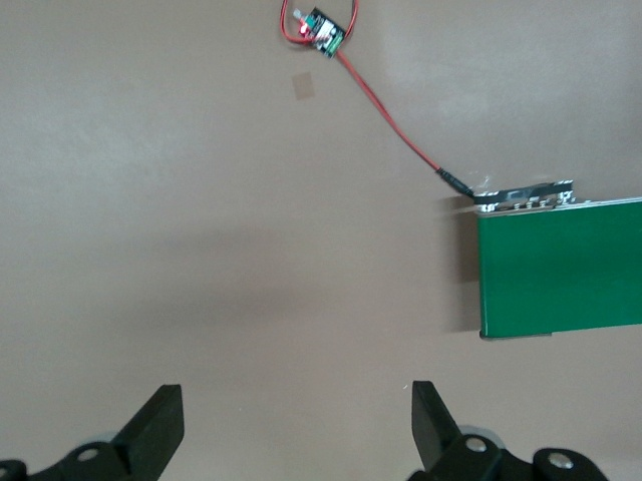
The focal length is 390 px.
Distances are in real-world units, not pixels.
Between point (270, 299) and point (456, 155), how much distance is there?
0.313 metres

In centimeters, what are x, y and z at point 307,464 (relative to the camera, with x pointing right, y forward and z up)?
(-2.6, 60.5, -34.4)

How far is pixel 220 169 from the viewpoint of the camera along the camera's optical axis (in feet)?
1.671

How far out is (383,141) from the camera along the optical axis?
0.492m

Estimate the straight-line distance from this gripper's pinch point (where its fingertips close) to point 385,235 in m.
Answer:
0.373

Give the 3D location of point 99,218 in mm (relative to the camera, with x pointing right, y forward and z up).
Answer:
(-309, 532, 36)

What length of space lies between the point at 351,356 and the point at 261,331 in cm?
13.5

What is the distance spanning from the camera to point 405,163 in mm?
496

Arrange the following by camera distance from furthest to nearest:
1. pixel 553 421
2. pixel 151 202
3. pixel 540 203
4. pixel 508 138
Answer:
1. pixel 553 421
2. pixel 151 202
3. pixel 508 138
4. pixel 540 203

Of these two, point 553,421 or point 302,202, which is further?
point 553,421

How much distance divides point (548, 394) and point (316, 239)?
0.404 meters

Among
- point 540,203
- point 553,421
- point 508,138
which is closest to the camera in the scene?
point 540,203

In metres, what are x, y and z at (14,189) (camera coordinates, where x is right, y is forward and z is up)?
(-0.424, 0.528, 0.075)

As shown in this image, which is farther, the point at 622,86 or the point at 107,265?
the point at 107,265

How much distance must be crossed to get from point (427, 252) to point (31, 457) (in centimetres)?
70.5

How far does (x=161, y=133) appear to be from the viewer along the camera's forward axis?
503 mm

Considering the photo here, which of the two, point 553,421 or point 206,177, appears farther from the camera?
point 553,421

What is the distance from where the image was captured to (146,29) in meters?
0.475

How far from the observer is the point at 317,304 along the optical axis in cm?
54.4

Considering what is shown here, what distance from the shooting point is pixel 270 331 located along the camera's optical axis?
21.93 inches

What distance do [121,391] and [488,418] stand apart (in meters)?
0.554

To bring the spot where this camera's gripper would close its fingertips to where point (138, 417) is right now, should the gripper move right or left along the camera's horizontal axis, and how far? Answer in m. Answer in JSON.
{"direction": "left", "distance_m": 0.049}

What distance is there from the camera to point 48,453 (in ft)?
2.042

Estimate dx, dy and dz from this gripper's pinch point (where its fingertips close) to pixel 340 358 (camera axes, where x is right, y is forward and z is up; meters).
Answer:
(0.034, 0.397, -0.102)

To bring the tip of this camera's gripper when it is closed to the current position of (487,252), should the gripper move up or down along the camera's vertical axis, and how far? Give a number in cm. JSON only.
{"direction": "up", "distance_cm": 5.4}

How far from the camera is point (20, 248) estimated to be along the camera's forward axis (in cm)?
54.6

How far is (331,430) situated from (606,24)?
2.102 ft
